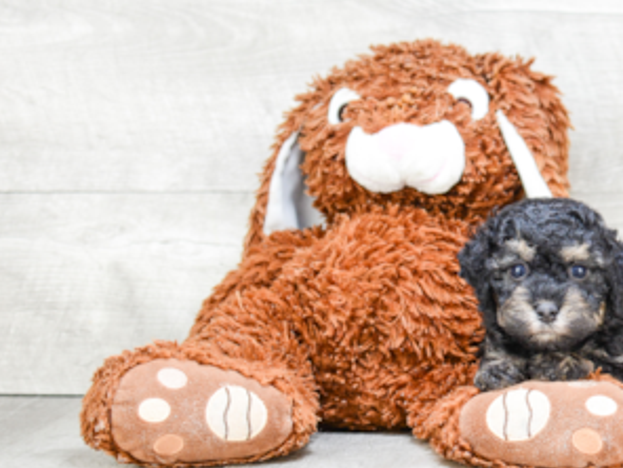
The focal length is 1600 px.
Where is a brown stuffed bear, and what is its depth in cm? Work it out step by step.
Pixel: (375, 289)
Opposite edges: (152, 466), (569, 125)
Size in pixels = √((569 − 152)² + (466 − 125)²) = 539 px
Real size ≈ 41.9 cm
Depth = focal length × real size ÷ size in pixels = 1600 × 41.9 ÷ 539 = 124.4 cm
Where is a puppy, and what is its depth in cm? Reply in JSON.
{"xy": [567, 306], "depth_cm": 114.9}
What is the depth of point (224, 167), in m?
1.441
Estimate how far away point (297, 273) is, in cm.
125.2
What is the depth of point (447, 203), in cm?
127.9
